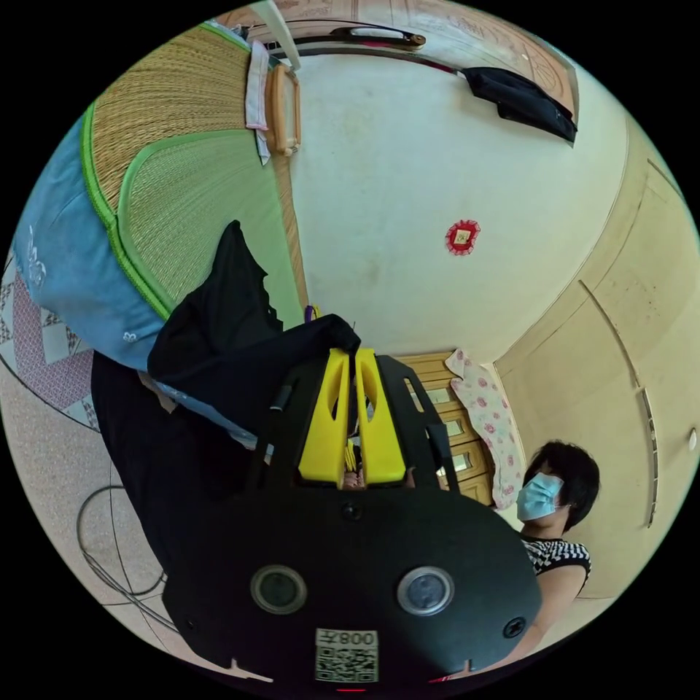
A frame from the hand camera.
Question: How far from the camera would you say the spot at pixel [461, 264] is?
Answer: It's roughly 1.623 meters from the lens.

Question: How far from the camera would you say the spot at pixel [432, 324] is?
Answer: It's roughly 2.325 meters from the lens.

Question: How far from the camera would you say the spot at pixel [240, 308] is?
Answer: It's roughly 0.416 meters from the lens.

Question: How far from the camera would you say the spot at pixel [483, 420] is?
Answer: It's roughly 2.200 meters from the lens.

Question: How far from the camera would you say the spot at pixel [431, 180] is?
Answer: It's roughly 1.009 meters from the lens.

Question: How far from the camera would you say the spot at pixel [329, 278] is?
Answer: It's roughly 1.649 meters from the lens.

